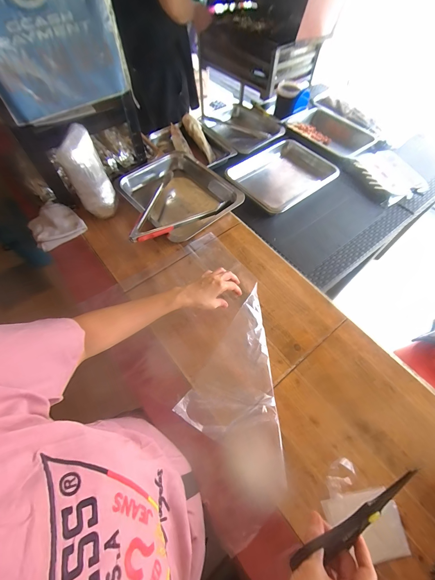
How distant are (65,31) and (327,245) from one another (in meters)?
0.85

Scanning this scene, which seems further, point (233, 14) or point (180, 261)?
point (233, 14)

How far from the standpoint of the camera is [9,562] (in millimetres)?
151

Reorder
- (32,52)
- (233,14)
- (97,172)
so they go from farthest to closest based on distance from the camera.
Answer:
(233,14) → (97,172) → (32,52)

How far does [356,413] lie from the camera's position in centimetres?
51.9

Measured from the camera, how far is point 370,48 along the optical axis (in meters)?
1.31

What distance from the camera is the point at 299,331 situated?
0.59m

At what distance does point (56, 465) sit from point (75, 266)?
552 mm

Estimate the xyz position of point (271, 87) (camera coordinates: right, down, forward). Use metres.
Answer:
(0.270, -1.017, 1.248)

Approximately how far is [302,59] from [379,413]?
5.269 feet

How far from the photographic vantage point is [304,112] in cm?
116.8

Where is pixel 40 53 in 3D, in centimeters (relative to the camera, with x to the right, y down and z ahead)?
(-33.9, -45.3, 47.6)

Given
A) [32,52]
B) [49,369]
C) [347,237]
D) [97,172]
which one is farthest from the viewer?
[347,237]

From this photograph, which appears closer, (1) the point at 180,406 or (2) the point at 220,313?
(1) the point at 180,406

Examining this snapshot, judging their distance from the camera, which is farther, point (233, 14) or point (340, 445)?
point (233, 14)

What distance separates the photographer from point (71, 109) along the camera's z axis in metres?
0.56

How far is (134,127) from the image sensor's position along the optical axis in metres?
0.75

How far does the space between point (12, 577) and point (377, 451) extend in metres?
0.57

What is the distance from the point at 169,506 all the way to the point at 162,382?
250mm

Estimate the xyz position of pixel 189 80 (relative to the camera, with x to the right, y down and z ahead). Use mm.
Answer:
(-145, -1097, 1302)

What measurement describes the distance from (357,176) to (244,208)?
471mm

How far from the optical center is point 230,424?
1.619 ft

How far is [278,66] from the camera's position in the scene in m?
1.20
